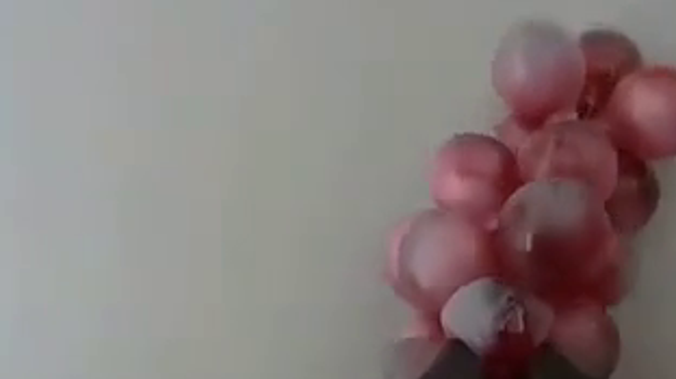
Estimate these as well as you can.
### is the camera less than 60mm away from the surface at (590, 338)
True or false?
false

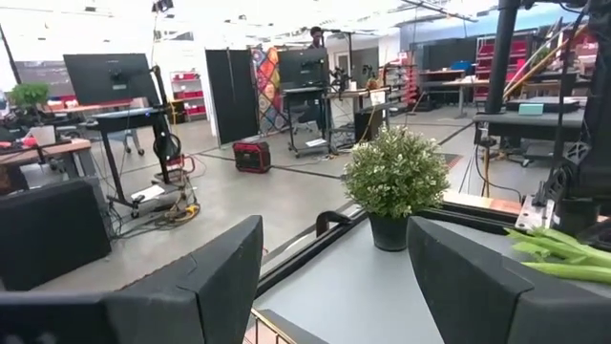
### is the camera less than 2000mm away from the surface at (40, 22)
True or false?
false

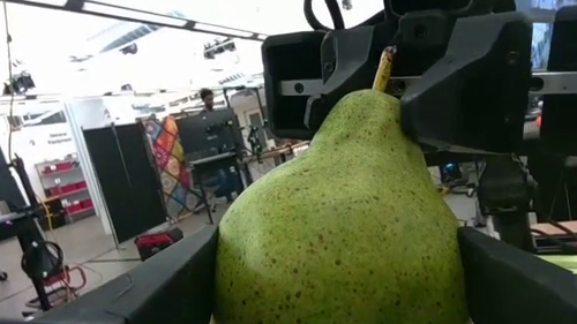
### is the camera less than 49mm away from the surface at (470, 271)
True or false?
false

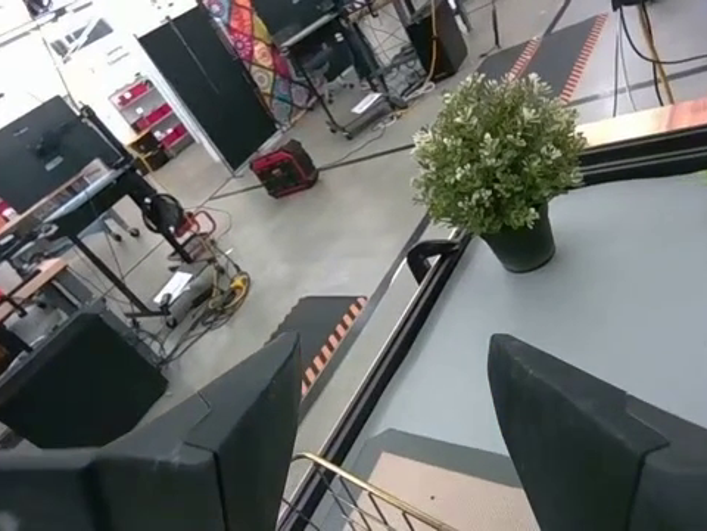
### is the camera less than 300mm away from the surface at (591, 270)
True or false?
false

